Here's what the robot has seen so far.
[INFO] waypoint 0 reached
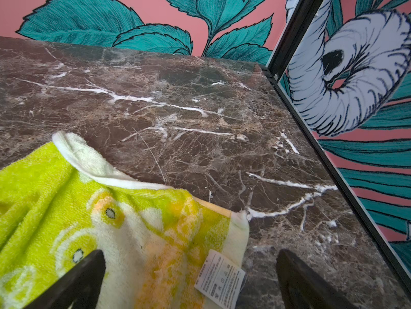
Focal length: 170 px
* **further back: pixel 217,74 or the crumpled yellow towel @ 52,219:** pixel 217,74
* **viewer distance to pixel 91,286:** 7.7 centimetres
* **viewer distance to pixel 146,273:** 12.7 centimetres
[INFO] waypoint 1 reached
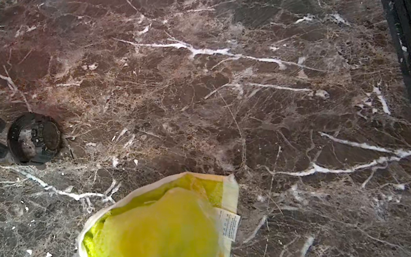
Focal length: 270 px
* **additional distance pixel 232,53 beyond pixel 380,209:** 7.1 centimetres
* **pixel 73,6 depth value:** 47.5 centimetres
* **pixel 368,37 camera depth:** 47.6 centimetres
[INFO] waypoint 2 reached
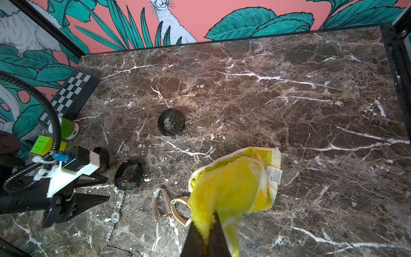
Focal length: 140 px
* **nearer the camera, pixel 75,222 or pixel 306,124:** pixel 306,124
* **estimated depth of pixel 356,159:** 29.0 centimetres
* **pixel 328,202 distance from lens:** 27.9 centimetres
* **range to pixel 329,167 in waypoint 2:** 29.7 centimetres
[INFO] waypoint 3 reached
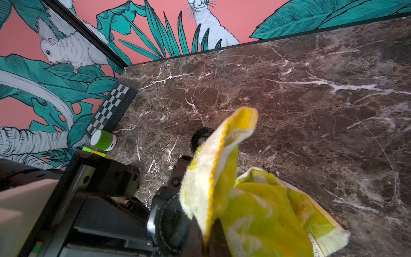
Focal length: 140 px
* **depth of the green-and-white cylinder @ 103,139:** 49.0 centimetres
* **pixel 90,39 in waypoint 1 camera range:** 44.9 centimetres
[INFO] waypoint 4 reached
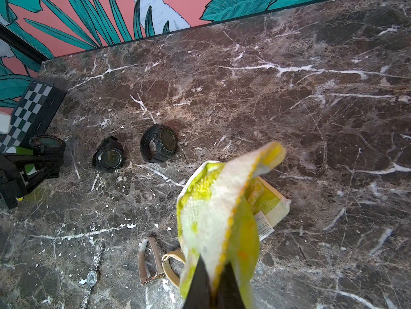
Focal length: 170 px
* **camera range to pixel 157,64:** 45.6 centimetres
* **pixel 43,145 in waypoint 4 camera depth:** 35.8 centimetres
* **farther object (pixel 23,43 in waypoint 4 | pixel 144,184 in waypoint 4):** pixel 23,43 in waypoint 4
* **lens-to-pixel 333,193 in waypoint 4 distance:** 24.9 centimetres
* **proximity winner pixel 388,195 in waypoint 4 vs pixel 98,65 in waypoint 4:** pixel 388,195 in waypoint 4
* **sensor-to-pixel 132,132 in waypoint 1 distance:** 39.3 centimetres
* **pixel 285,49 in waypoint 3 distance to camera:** 36.0 centimetres
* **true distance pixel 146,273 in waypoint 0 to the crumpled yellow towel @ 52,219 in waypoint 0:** 9.2 centimetres
